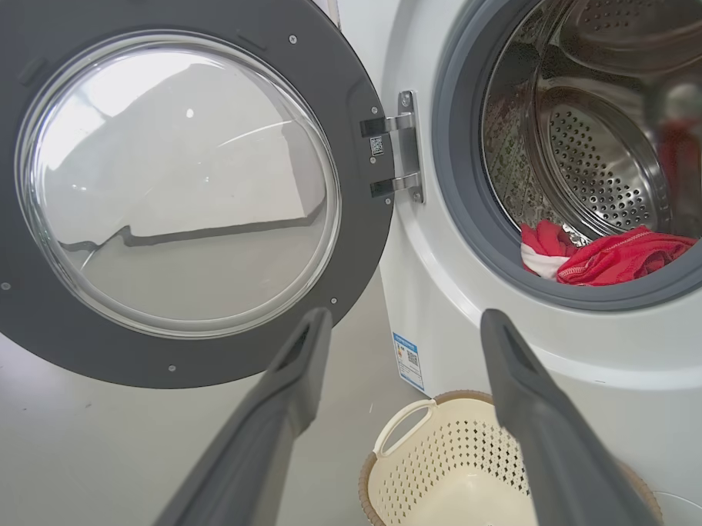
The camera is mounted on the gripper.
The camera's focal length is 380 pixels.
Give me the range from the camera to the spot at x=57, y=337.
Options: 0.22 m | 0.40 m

0.40 m

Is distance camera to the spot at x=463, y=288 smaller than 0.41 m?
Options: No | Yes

No

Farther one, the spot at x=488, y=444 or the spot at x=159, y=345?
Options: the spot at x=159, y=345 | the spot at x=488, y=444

the spot at x=488, y=444

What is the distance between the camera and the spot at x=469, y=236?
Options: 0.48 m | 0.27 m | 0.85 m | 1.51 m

0.48 m

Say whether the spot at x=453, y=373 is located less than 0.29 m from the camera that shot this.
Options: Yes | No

No

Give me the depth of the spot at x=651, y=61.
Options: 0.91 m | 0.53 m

0.53 m

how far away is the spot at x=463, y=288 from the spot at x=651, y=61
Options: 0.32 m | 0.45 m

0.45 m

